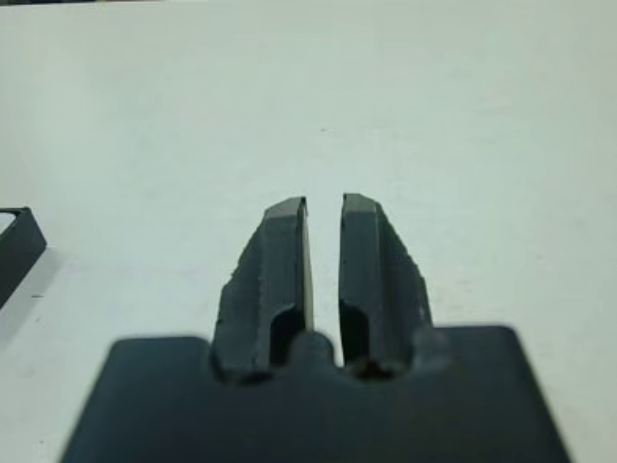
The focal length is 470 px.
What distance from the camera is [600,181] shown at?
0.239 meters

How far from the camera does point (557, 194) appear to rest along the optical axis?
0.233 metres

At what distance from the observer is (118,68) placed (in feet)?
1.402

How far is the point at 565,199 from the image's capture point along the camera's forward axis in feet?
0.750

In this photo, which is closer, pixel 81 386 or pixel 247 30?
pixel 81 386

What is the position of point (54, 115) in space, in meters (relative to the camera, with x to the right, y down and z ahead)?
(-0.187, -0.085, 0.350)

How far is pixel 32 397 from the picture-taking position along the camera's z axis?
0.158m

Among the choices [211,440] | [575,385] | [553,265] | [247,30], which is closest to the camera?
[211,440]

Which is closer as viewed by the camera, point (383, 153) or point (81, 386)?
point (81, 386)

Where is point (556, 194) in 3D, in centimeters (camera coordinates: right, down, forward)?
(12.6, -1.9, 23.3)

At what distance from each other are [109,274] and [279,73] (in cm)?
25.5

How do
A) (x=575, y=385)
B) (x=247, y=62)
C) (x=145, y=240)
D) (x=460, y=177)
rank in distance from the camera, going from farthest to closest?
(x=247, y=62) → (x=460, y=177) → (x=145, y=240) → (x=575, y=385)

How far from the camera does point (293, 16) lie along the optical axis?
548 mm

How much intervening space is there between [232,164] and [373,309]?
0.698ft

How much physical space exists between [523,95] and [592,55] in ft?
0.391

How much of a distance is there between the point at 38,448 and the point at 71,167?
18.5 centimetres

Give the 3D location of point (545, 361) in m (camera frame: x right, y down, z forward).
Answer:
(0.080, 0.044, 0.156)

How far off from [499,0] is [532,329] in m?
0.529

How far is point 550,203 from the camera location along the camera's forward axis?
22.7 cm

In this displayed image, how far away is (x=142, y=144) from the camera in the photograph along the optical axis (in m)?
0.304

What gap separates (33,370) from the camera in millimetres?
166

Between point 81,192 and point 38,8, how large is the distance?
54.4cm

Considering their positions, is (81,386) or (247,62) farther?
(247,62)
